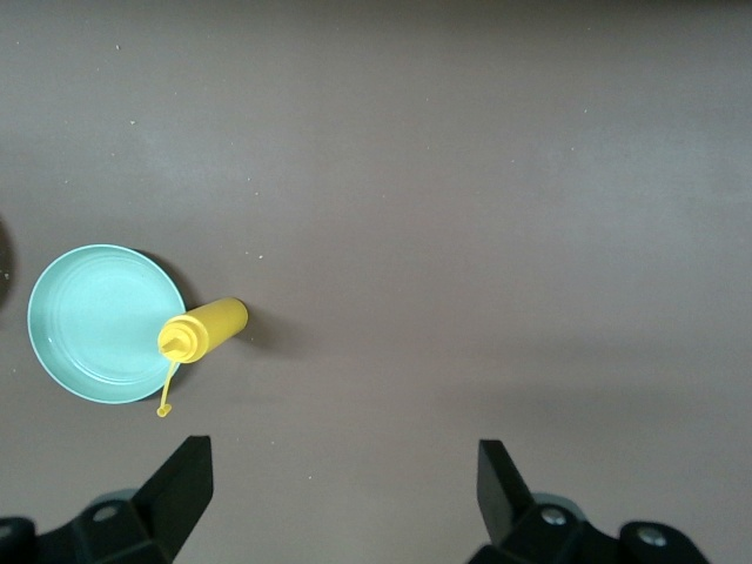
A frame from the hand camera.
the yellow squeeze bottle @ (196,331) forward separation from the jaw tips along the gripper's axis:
278 millimetres
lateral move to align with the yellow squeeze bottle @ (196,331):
left by 163 millimetres
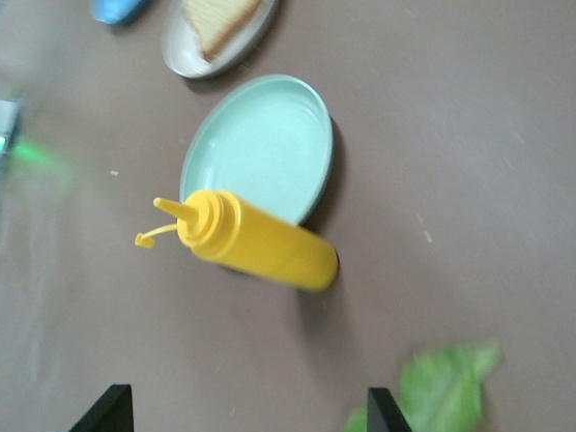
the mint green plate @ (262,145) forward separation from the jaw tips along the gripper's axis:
294 millimetres
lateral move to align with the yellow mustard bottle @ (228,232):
left by 20 millimetres
